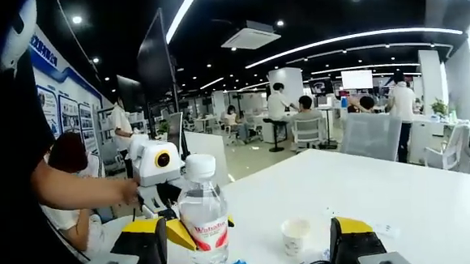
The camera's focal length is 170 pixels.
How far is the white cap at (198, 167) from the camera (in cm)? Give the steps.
Real size ≈ 3.0 cm
Opposite edges: (185, 167), (215, 167)
Apparent size = 215 − 185 = 30 px
Depth = focal length × real size / apparent size = 170 × 3.0 / 30 = 17.0 cm
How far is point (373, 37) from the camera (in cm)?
291.6
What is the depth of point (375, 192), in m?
0.527
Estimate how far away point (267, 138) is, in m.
4.592
